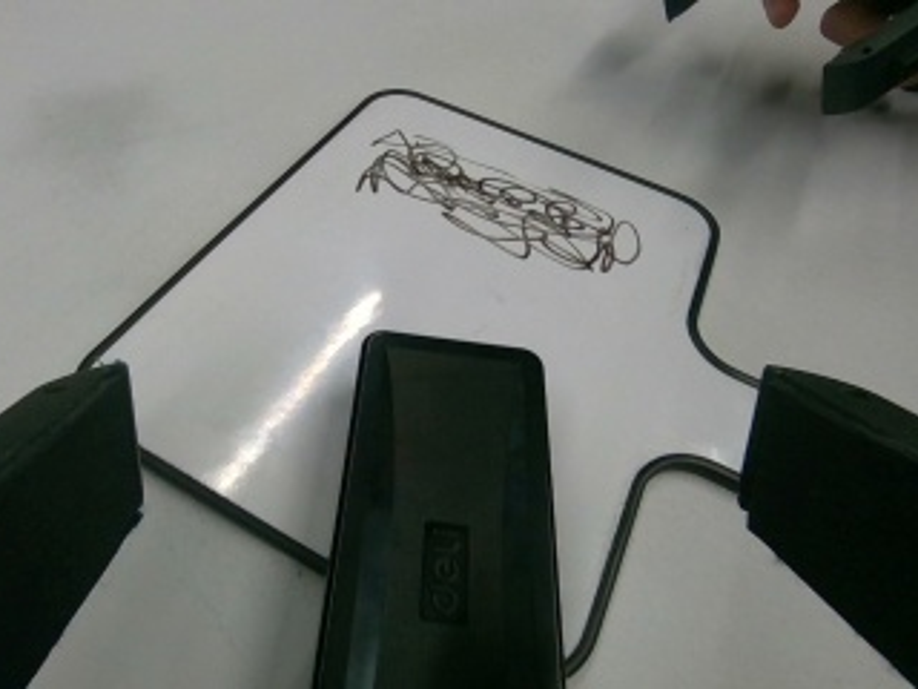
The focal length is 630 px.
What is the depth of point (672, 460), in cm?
18.4
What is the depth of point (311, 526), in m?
0.165
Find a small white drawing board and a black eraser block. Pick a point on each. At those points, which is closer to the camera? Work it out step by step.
Small white drawing board: at (339, 262), depth ~ 22.3 cm
Black eraser block: at (440, 589), depth ~ 12.9 cm
Comparison: 12.9 < 22.3
Closer to the camera: black eraser block
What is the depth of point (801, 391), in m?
0.079
